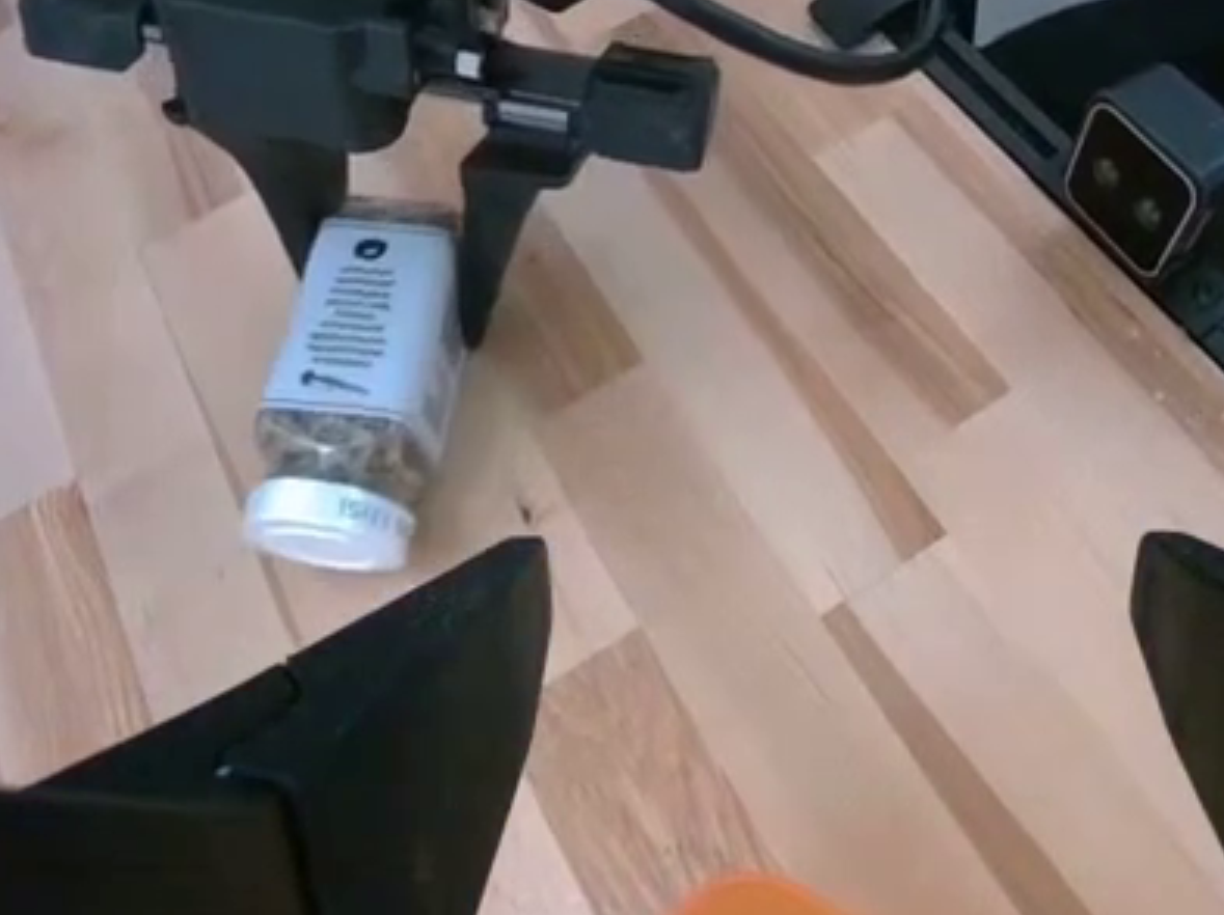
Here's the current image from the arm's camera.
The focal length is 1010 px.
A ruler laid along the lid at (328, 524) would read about four centimetres.
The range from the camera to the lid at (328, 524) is twenty-seven centimetres.
